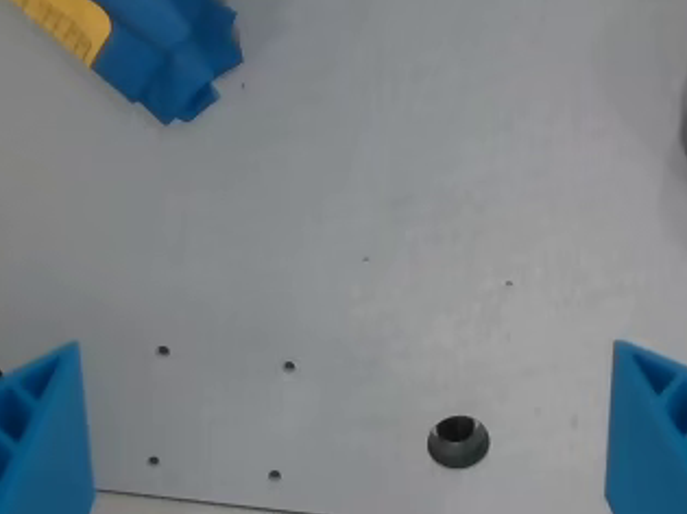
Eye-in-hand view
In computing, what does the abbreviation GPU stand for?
Graphics processing unit

Between the point at (81, 288) and the point at (448, 369), what's the distance? (Unit: centimeters)
10.6 centimeters

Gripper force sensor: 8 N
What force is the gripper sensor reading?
8 N

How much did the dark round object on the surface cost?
The photo doesn't show what it cost, so I can't tell.

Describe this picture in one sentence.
Two blue gripper fingers frame a grey surface with small holes, with a small dark round object near the bottom and a blue and yellow item in the top left corner.

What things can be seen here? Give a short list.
Grey surface with holes, dark metallic ring-like object, blue and yellow item, blue gripper fingers

The point at (188, 127) and the grey tabletop seen at (404, 203): distance? (Unit: centimeters)
6.1 centimeters

